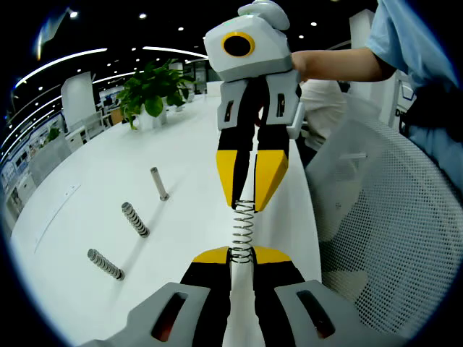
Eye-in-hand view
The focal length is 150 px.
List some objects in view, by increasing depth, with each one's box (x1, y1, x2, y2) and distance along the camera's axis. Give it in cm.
1. metal pin: [150, 167, 169, 201]; 23.5 cm
2. green potted plant: [117, 59, 194, 129]; 44.6 cm

